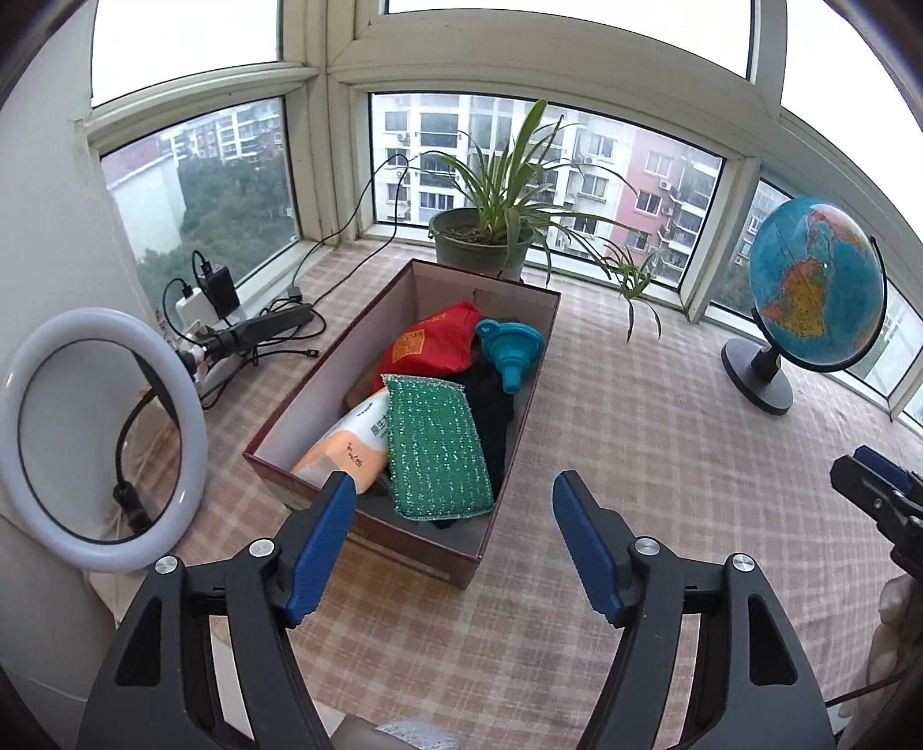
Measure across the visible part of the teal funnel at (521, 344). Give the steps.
Real span: about 5.4 cm
Edge pixels: (490, 361), (540, 334)
Span in pixels = sqrt((540 - 490)^2 + (361 - 334)^2) = 57 px
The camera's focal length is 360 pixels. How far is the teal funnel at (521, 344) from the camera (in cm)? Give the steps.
Depth = focal length * real span / span in pixels = 360 * 5.4 / 57 = 34.1 cm
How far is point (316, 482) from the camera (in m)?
0.227
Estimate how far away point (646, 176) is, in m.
0.447
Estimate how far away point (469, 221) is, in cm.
51.9
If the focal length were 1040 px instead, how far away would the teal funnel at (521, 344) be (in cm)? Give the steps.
Depth = focal length * real span / span in pixels = 1040 * 5.4 / 57 = 98.5 cm
